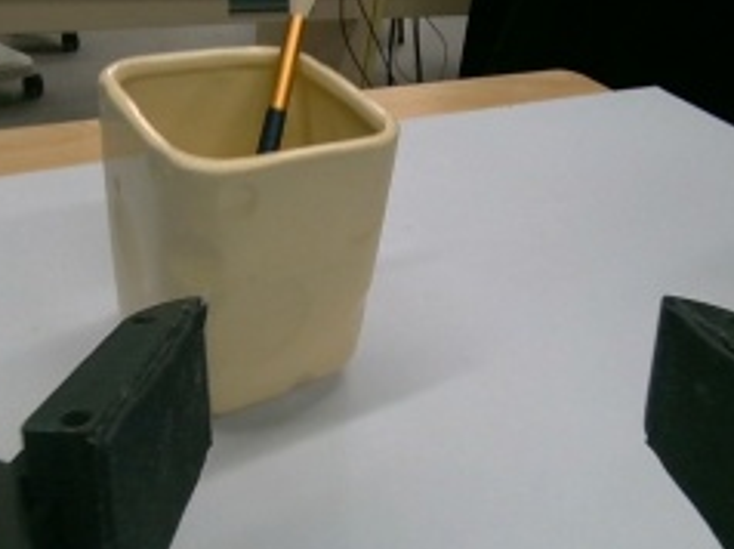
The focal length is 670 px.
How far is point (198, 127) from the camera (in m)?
0.253
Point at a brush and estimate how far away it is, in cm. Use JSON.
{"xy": [285, 50], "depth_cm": 24.6}
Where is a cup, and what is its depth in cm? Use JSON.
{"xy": [248, 211], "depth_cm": 19.1}
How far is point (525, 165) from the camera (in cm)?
46.2
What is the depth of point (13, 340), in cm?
26.7
